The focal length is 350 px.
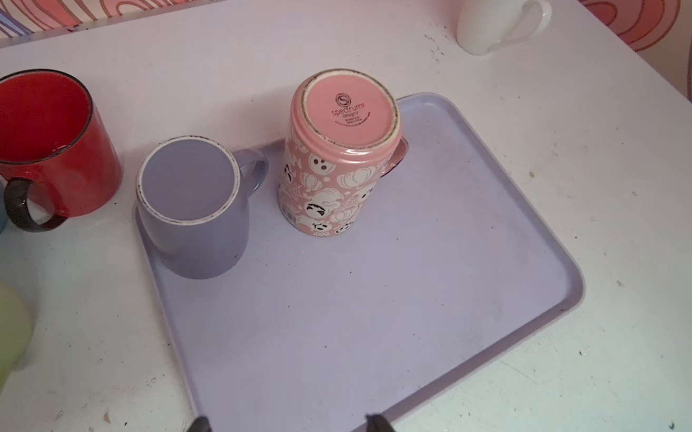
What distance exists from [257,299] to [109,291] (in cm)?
12.8

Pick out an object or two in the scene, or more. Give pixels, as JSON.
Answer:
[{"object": "red mug", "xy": [44, 147]}]

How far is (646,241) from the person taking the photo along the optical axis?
0.446 m

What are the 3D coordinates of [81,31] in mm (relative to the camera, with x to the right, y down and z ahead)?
(-321, -210, 394)

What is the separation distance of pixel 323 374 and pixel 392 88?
0.335 meters

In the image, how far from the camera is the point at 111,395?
9.50 inches

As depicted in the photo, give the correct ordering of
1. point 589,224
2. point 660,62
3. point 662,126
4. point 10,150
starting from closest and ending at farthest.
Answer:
point 10,150 < point 589,224 < point 662,126 < point 660,62

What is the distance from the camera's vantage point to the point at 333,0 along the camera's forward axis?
525 mm

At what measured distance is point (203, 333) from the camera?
277mm

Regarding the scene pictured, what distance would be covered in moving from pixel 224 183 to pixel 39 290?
0.617ft

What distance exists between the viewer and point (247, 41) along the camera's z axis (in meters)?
0.450

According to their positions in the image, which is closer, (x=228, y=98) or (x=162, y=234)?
(x=162, y=234)

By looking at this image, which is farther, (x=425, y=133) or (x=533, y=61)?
(x=533, y=61)

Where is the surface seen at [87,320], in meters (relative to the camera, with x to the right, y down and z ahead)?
(-0.215, 0.081, 0.259)

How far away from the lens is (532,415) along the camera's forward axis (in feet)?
1.057

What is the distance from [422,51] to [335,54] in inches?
4.87

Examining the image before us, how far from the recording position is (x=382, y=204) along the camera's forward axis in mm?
382

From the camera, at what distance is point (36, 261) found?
268 mm
